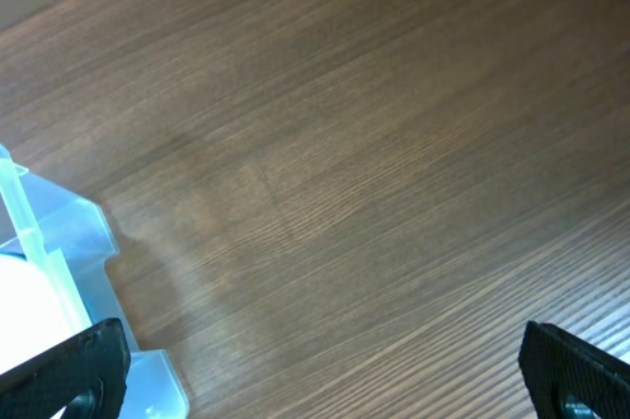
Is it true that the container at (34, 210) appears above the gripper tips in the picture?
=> yes
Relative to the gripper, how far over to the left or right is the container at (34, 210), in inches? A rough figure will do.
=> left 9
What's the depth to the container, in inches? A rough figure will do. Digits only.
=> 12
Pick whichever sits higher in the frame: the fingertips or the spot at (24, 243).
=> the spot at (24, 243)
